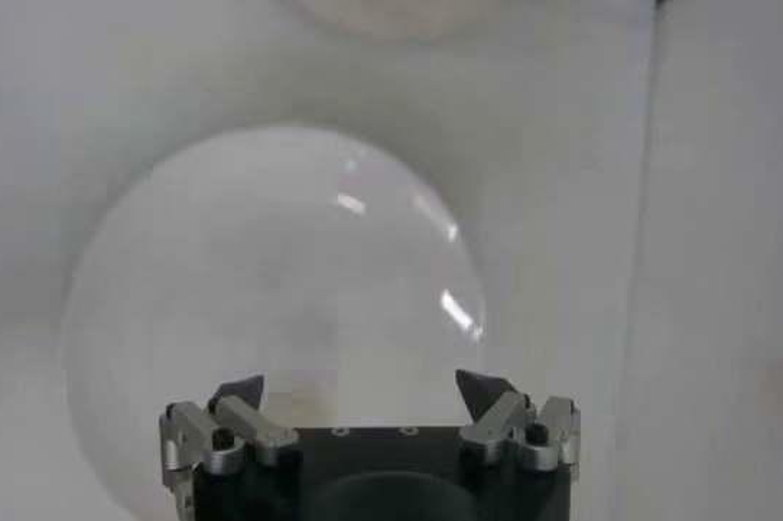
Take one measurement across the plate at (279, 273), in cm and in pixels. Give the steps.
True size ≈ 30.0 cm
Opposite edges: (67, 376), (462, 236)
Apparent size = sqrt((462 - 67)^2 + (376 - 236)^2) = 419 px
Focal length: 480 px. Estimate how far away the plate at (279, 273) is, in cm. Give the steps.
Depth = focal length * true size / apparent size = 480 * 30.0 / 419 = 34.4 cm
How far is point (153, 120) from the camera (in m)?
0.332
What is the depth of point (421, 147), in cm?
39.9
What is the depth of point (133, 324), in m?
0.325
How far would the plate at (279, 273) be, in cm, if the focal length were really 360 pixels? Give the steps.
Depth = focal length * true size / apparent size = 360 * 30.0 / 419 = 25.8 cm
